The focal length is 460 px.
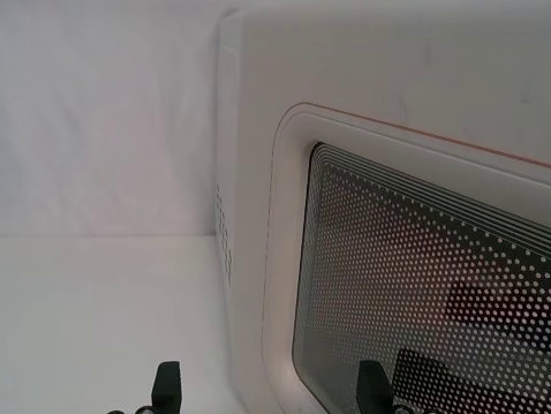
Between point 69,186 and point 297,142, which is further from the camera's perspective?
point 69,186

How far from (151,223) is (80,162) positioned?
109mm

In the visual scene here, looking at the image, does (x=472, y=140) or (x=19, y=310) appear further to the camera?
(x=19, y=310)

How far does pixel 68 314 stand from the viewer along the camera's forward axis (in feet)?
1.309

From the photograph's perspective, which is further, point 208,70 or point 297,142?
point 208,70

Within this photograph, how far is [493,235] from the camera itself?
0.434ft

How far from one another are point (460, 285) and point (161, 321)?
0.316m

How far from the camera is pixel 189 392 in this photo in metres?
0.333

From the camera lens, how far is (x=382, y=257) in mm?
176

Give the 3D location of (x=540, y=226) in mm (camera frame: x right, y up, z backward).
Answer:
(68, -5, -121)

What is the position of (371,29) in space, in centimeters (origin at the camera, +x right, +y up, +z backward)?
(3.1, 5.7, -15.1)

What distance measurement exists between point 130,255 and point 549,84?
46.6cm

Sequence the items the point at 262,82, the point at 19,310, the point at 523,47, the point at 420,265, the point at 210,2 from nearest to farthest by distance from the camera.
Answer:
the point at 523,47, the point at 420,265, the point at 262,82, the point at 19,310, the point at 210,2

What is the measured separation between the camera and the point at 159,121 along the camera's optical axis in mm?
506

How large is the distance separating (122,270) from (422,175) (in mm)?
396

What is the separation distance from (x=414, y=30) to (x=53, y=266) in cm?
44.5

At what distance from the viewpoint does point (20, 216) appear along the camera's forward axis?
51.2 centimetres

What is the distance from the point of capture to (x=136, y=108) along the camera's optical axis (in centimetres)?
49.5

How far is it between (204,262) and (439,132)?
1.329 ft

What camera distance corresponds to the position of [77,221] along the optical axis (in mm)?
529

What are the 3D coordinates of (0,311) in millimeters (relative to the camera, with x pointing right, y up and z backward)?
(-247, -94, -390)

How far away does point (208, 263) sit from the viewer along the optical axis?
50.7 centimetres

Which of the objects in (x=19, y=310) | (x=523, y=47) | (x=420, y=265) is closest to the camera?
(x=523, y=47)
